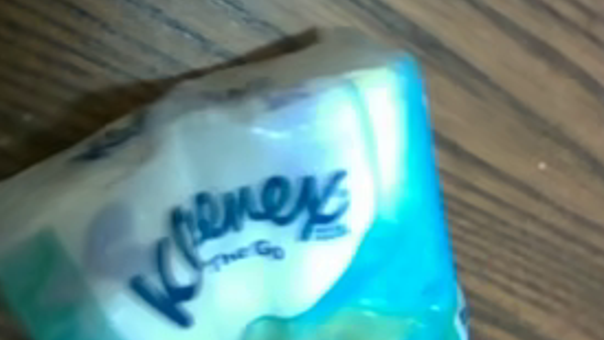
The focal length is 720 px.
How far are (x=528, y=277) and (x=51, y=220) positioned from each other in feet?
0.264

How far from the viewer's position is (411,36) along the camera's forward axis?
0.104 meters

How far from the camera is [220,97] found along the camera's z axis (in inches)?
3.35

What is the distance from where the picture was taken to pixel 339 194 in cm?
8.6

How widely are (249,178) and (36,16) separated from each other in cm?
3.3

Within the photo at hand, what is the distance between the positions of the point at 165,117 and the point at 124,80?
0.038 ft

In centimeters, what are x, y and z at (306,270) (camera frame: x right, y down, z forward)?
(0.0, 1.2, 8.6)

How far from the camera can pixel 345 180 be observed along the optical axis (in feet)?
0.282

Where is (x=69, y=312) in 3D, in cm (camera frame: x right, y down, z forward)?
(-2.6, 1.6, 7.7)

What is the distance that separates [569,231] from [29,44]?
9.0cm

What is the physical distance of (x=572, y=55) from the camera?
0.376 ft

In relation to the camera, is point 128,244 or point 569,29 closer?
point 128,244

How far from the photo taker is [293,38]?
0.319 feet

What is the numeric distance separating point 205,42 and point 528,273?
0.067 metres

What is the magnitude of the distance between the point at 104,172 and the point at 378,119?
0.033 m

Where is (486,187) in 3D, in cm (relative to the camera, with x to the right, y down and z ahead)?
(2.9, 0.3, 11.5)

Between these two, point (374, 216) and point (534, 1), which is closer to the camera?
point (374, 216)

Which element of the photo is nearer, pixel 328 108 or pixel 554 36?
pixel 328 108

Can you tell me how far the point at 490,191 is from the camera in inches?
4.53

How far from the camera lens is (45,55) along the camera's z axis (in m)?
0.086

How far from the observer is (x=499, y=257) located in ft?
0.390
